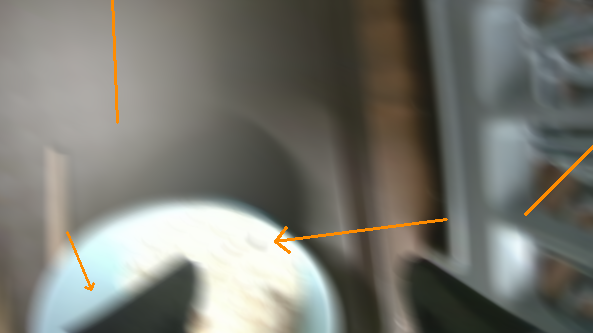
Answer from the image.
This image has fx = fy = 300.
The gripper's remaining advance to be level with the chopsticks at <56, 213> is 56 millimetres.
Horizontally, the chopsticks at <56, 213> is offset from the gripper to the left.
